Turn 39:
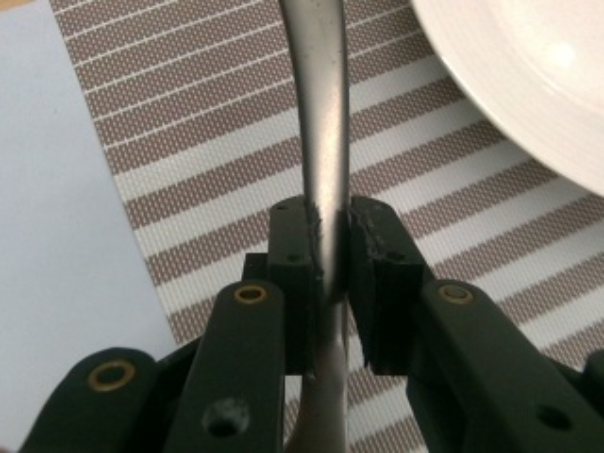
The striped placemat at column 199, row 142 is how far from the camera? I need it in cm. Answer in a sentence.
Along the camera's viewing axis, the striped placemat at column 199, row 142 is 16 cm out.

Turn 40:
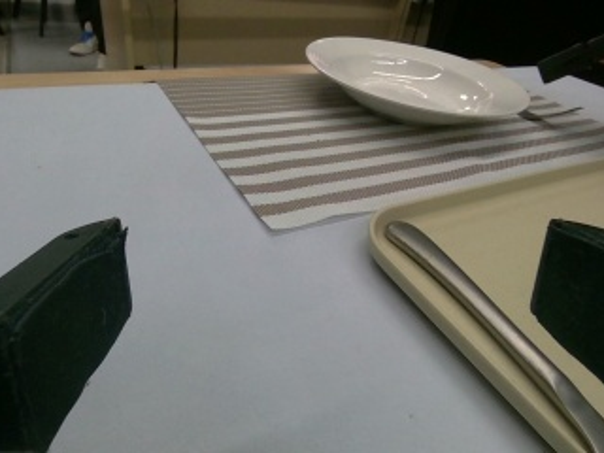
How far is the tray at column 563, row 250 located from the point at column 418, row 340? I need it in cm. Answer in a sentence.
The distance of the tray at column 563, row 250 from the point at column 418, row 340 is about 10 cm.

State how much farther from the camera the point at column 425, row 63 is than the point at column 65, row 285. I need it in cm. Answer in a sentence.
The point at column 425, row 63 is more remote from the camera than the point at column 65, row 285 by 40 cm.

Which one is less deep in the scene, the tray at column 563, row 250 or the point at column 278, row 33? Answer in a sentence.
Looking at the tray at column 563, row 250 and the point at column 278, row 33, what sits nearer the lens is the tray at column 563, row 250.

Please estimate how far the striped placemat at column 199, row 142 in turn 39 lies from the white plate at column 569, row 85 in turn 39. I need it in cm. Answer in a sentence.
distance from the striped placemat at column 199, row 142 in turn 39 to the white plate at column 569, row 85 in turn 39 is roughly 15 cm

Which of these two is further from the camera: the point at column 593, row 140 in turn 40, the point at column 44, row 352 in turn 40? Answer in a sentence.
Looking at the point at column 593, row 140 in turn 40 and the point at column 44, row 352 in turn 40, the one further back is the point at column 593, row 140 in turn 40.

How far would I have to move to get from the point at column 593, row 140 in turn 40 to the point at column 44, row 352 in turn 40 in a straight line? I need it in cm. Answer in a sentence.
A straight line from the point at column 593, row 140 in turn 40 to the point at column 44, row 352 in turn 40 would be 50 cm long.

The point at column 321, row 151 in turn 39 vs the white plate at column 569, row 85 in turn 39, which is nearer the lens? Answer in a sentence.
Between the point at column 321, row 151 in turn 39 and the white plate at column 569, row 85 in turn 39, the one closer to the camera is the point at column 321, row 151 in turn 39.

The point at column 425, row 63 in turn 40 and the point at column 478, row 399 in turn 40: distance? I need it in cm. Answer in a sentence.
The actual distance between the point at column 425, row 63 in turn 40 and the point at column 478, row 399 in turn 40 is close to 40 cm.

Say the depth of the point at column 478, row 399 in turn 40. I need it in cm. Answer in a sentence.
The point at column 478, row 399 in turn 40 lies at roughly 16 cm from the camera.

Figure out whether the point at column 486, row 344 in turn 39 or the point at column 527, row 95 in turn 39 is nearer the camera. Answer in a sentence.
When the point at column 527, row 95 in turn 39 and the point at column 486, row 344 in turn 39 are compared by distance to the camera, the closer is the point at column 486, row 344 in turn 39.

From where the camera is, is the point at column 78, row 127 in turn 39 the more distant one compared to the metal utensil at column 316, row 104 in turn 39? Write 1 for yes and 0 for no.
1

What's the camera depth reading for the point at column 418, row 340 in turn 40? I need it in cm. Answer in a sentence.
The image puts the point at column 418, row 340 in turn 40 at a depth of 18 cm.

